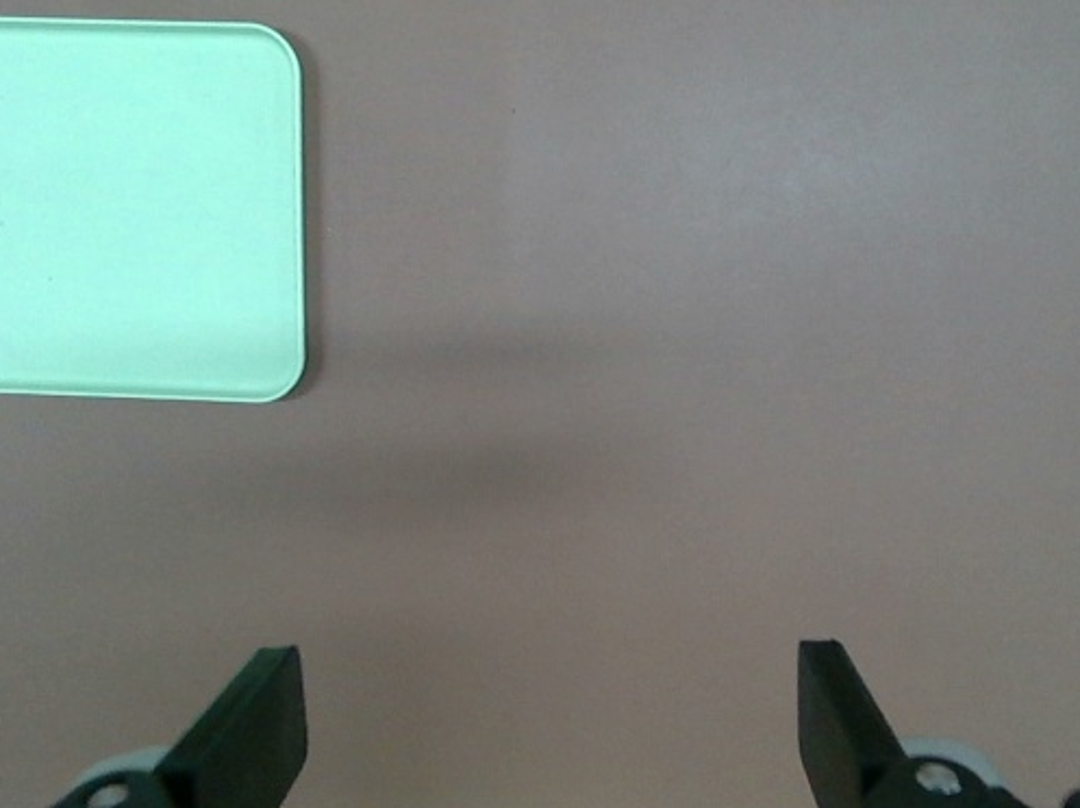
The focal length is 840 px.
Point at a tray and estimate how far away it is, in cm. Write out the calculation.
Position in the image: (107, 166)
Opposite edges: (105, 22), (105, 396)
Size in pixels = 396 − 22 = 374 px
Actual size ≈ 26.7 cm
Depth = focal length × actual size / size in pixels = 840 × 26.7 / 374 = 60.0 cm
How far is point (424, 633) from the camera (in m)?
0.640
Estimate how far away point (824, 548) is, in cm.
62.2
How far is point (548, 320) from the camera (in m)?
0.606
